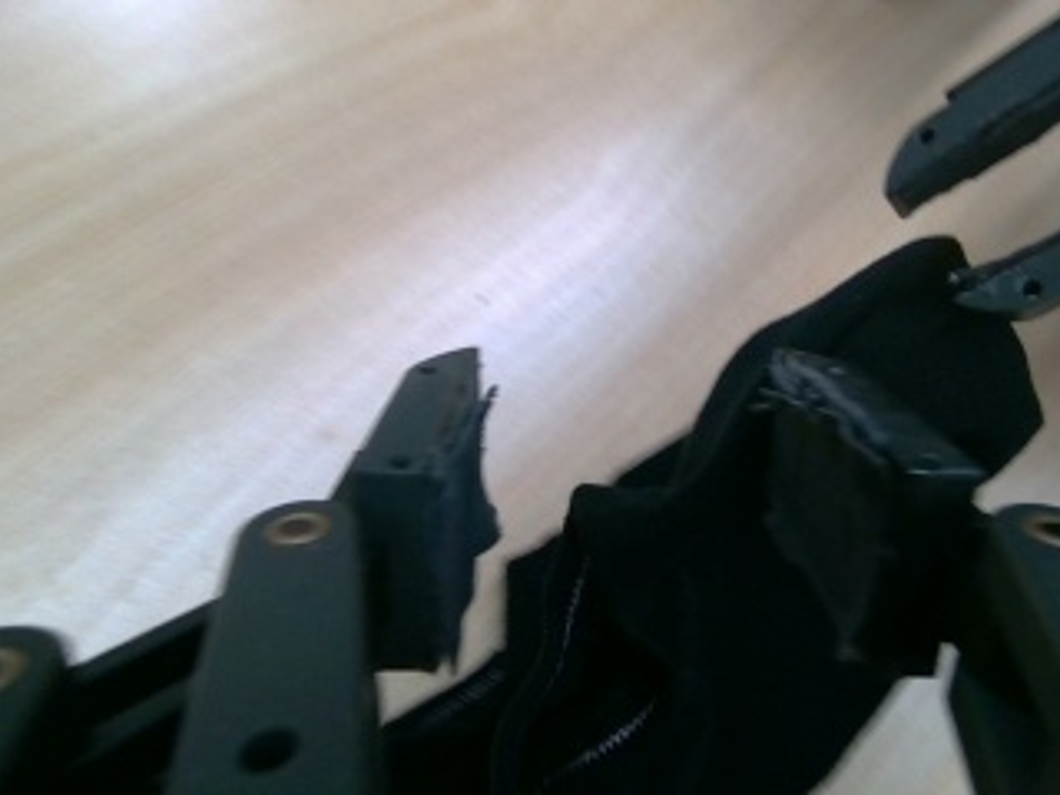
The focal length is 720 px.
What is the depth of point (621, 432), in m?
0.19
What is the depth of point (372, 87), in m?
0.21
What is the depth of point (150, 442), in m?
0.17
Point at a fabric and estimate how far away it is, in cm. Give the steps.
Location: (667, 687)
Endpoints: (627, 476), (883, 697)
Size in pixels = sqrt((883 - 627)^2 + (697 - 476)^2) = 338 px
True size ≈ 8.3 cm
Depth = focal length * true size / size in pixels = 720 * 8.3 / 338 = 17.7 cm
